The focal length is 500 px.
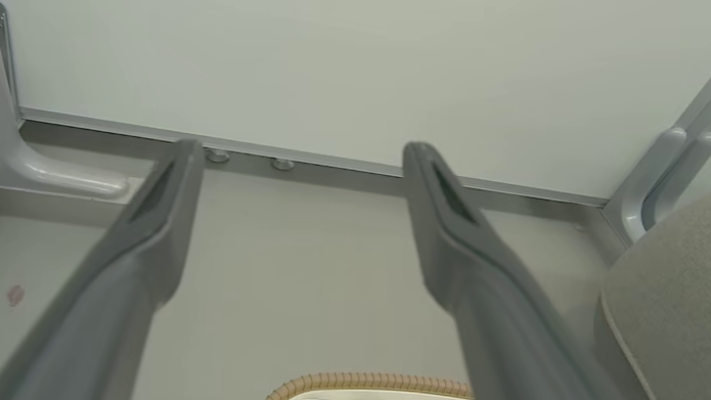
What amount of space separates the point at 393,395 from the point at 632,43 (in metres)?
0.56

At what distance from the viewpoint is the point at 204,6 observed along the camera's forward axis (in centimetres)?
55.8

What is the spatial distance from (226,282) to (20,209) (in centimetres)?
28.9

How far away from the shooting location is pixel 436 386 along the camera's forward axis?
47.0cm

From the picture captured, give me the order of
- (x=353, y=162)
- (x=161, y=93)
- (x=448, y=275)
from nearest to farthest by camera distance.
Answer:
(x=448, y=275)
(x=161, y=93)
(x=353, y=162)

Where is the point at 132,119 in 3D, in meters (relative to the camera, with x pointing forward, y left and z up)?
(0.657, 0.310, 0.111)

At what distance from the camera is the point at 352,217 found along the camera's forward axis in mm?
792

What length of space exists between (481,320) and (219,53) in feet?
1.96

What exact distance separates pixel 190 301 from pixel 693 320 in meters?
0.53

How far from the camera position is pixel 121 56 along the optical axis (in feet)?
1.93

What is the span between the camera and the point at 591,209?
0.95 m

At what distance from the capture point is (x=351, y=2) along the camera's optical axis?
585 mm

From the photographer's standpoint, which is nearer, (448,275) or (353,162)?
(448,275)

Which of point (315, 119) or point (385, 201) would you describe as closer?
point (315, 119)

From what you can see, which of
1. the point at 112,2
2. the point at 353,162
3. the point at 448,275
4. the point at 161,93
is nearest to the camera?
the point at 448,275

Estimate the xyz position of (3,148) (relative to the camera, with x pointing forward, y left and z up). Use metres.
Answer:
(0.505, 0.391, 0.054)

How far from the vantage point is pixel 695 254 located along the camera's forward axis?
0.55m

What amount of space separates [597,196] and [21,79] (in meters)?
0.91

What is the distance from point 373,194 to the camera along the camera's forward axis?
84.7 centimetres

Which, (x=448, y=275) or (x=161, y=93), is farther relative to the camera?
(x=161, y=93)

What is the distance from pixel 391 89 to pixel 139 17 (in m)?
0.34

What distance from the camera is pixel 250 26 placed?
585mm

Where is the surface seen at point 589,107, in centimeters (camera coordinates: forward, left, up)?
(75.6, -34.0, 13.7)
